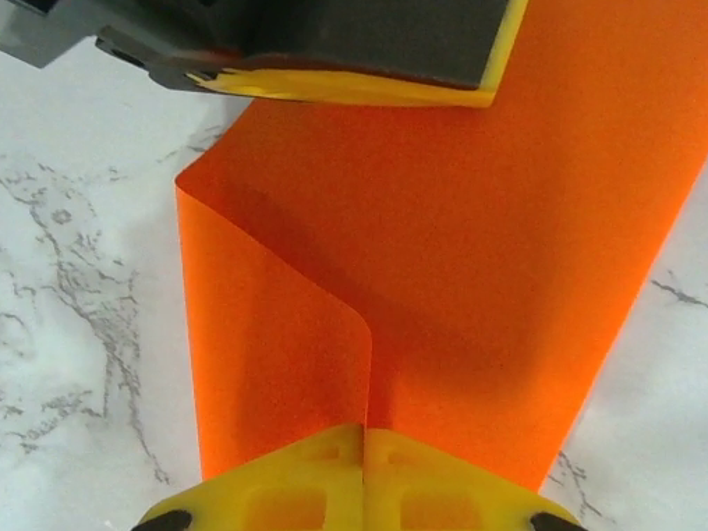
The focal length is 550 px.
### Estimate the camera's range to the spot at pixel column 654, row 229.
10.2 cm

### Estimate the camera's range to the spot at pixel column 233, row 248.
11.4 cm

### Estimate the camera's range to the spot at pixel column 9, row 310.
13.4 cm

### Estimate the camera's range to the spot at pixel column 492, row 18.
8.2 cm

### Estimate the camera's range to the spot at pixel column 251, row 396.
10.4 cm

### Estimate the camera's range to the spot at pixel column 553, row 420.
9.7 cm

